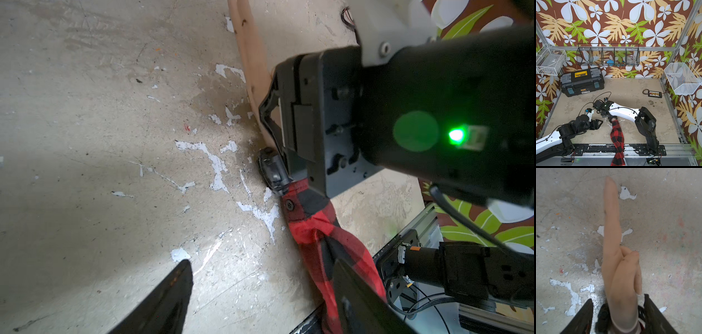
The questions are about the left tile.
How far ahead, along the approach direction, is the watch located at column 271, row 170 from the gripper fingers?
Looks like 13.0 cm.
